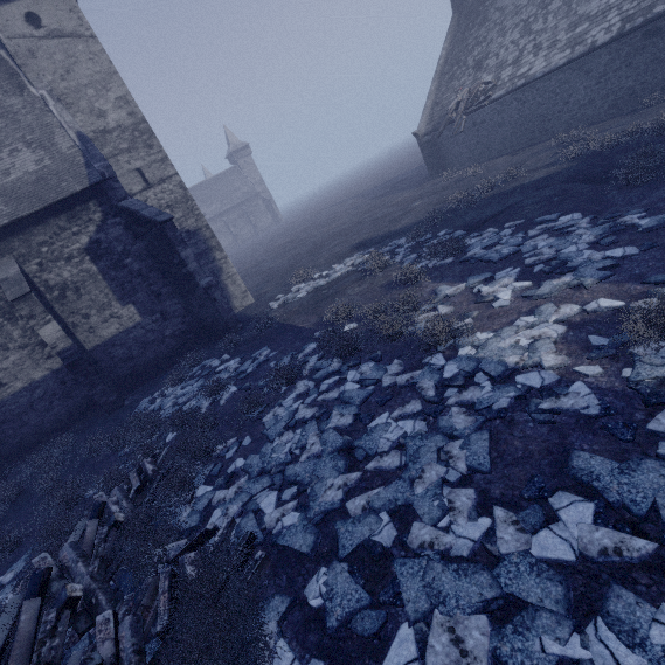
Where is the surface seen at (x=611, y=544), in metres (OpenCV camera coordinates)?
(2.21, 1.68, 2.99)

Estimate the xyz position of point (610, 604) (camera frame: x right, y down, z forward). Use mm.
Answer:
(1970, 1934, 2671)

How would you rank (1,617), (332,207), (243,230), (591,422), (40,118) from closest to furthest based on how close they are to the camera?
(591,422) < (1,617) < (40,118) < (332,207) < (243,230)

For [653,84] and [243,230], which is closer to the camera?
[653,84]

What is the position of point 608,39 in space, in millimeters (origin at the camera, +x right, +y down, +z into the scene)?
(10933, -11665, 15624)

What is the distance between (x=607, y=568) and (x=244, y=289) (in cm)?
1720

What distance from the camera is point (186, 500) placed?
597 centimetres

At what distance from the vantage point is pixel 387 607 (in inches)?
133

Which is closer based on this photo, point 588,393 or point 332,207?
point 588,393

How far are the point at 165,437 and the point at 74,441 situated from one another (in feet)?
17.3

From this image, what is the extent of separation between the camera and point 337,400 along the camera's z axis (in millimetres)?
6879

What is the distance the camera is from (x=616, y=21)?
15541mm

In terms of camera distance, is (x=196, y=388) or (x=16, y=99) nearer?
(x=196, y=388)

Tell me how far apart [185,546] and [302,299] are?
34.5 ft

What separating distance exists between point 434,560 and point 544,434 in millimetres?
1913

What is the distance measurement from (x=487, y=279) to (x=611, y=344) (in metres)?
3.66

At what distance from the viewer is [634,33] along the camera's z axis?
15132mm

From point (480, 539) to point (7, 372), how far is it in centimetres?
1548

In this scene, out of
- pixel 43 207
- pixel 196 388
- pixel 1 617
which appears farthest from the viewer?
pixel 43 207

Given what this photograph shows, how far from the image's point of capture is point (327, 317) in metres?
10.4

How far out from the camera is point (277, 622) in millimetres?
3628

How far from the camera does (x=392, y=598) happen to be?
339 cm

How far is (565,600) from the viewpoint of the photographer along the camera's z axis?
2807 millimetres
